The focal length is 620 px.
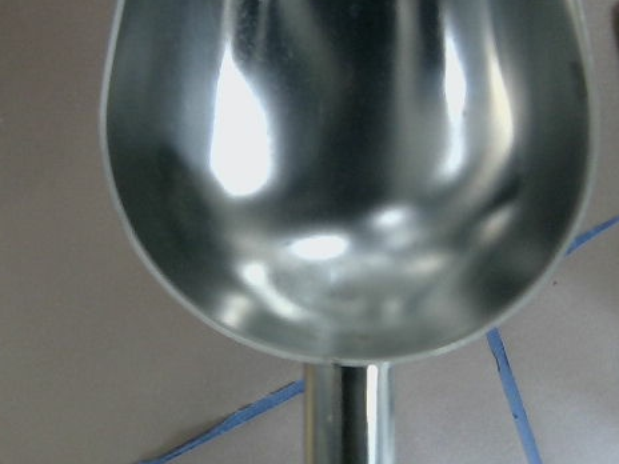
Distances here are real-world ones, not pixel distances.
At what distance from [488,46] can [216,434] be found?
35.2 centimetres

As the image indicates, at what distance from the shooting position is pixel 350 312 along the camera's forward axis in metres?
0.104

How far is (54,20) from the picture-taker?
31.6cm

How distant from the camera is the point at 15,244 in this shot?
34.0cm

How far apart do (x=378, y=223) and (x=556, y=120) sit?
0.120ft

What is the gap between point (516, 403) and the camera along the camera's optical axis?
0.472 metres

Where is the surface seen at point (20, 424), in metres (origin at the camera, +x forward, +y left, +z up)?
(0.369, 0.175, -0.117)

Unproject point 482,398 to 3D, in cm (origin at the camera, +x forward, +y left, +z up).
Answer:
(46.1, -12.8, -12.3)

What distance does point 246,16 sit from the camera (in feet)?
0.367

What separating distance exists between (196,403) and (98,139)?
0.588ft

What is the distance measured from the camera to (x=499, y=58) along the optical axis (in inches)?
4.44

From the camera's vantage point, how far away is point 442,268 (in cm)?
10.8

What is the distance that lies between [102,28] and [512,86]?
269 millimetres

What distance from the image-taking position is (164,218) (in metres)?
0.107

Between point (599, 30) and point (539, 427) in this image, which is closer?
point (599, 30)

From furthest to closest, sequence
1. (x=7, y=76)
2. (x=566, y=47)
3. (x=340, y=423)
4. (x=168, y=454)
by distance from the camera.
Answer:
(x=168, y=454) > (x=7, y=76) > (x=566, y=47) > (x=340, y=423)

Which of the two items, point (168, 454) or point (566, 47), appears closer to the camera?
point (566, 47)

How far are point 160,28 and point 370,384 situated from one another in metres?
0.073

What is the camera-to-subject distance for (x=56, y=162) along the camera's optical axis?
1.098ft

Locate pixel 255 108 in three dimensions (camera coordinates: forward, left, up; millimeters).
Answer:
(110, 10, 22)

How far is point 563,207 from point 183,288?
0.223ft

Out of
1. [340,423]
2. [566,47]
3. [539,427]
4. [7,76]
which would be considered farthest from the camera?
[539,427]

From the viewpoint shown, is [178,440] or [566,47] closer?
[566,47]
